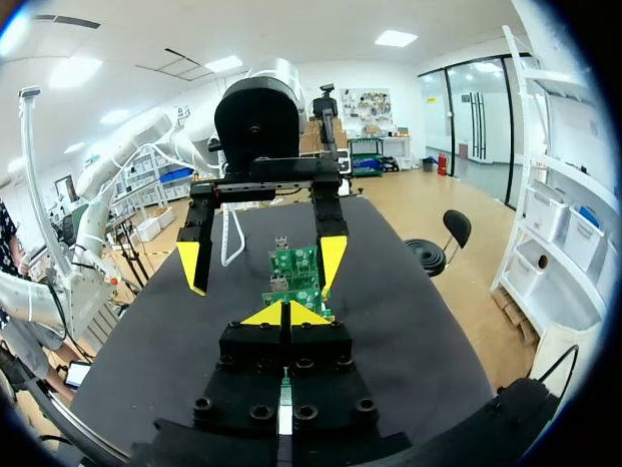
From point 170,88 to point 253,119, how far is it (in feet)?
15.933

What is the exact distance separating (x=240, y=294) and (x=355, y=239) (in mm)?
316

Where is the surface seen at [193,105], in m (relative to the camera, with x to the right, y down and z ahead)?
(-2.354, -2.628, 3.259)

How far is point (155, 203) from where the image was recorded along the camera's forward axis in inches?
157.28

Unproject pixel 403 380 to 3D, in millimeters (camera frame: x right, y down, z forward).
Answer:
(128, 197, 214)

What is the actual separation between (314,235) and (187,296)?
366mm

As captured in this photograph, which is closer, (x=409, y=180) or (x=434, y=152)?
(x=409, y=180)

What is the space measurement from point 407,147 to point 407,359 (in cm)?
457.2

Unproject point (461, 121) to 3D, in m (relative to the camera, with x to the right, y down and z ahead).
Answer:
(2.926, -2.063, 2.845)

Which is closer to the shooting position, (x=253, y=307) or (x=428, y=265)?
(x=253, y=307)

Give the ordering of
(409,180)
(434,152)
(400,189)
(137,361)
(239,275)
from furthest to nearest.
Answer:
(434,152), (409,180), (400,189), (239,275), (137,361)

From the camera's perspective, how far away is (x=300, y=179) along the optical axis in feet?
0.585

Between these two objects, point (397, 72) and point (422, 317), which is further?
point (397, 72)

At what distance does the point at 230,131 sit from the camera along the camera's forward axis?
145 millimetres

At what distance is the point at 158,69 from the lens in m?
2.033

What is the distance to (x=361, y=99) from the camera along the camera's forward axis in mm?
3416

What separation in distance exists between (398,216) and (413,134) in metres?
2.776

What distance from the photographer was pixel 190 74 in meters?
2.678

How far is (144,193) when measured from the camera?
3.823 m

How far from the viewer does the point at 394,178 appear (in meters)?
3.496

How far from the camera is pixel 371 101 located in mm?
3449

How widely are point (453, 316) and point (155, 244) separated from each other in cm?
317.1

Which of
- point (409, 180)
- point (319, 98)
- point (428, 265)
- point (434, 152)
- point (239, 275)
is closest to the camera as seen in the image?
point (239, 275)
